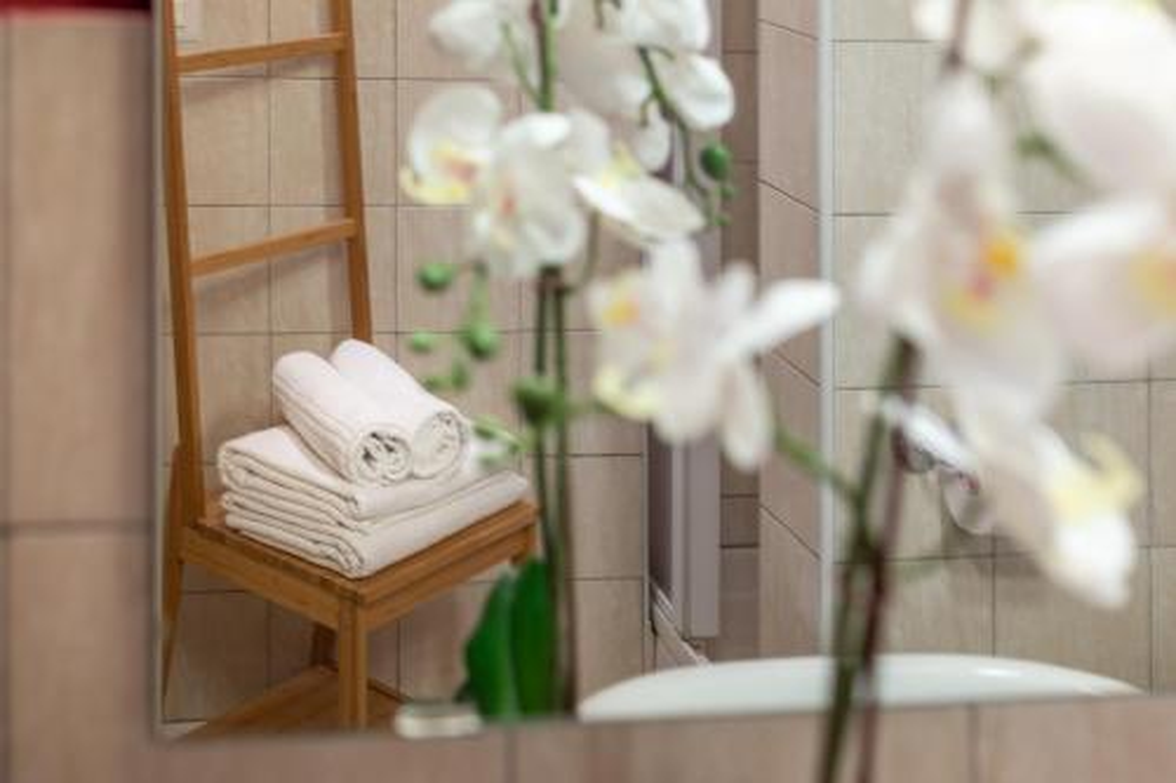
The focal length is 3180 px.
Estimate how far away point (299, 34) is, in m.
1.234
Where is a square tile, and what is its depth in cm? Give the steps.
Position in the image: (78, 657)
Edges: (76, 779), (81, 534)
Apparent size = √((81 − 76)² + (779 − 534)²) = 245 px
Physical size ≈ 9.6 cm
Distance from the camera = focal length × physical size ÷ apparent size = 3180 × 9.6 ÷ 245 = 124.6 cm
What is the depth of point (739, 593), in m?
1.271
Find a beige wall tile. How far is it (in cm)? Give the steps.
Position in the image: (76, 271)
Edges: (76, 22), (76, 516)
Apparent size = 516 − 22 = 494 px
Physical size ≈ 19.2 cm
Distance from the camera = focal length × physical size ÷ apparent size = 3180 × 19.2 ÷ 494 = 123.6 cm
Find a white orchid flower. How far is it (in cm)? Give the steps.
Position in the image: (965, 262)
Edges: (941, 88), (991, 396)
Apparent size = √((991 − 941)² + (396 − 88)²) = 312 px
Physical size ≈ 9.8 cm
Distance from the camera = focal length × physical size ÷ apparent size = 3180 × 9.8 ÷ 312 = 99.9 cm
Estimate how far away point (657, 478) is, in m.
1.260
